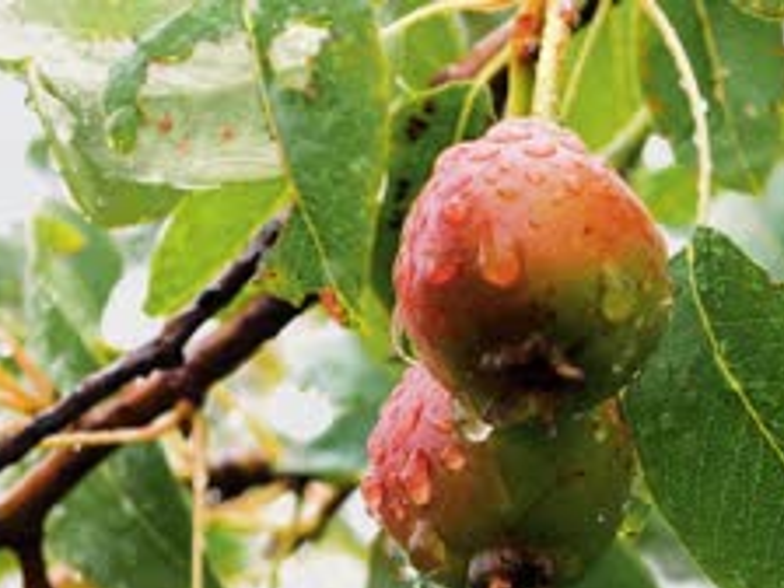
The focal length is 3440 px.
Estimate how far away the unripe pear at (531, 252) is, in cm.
40.8
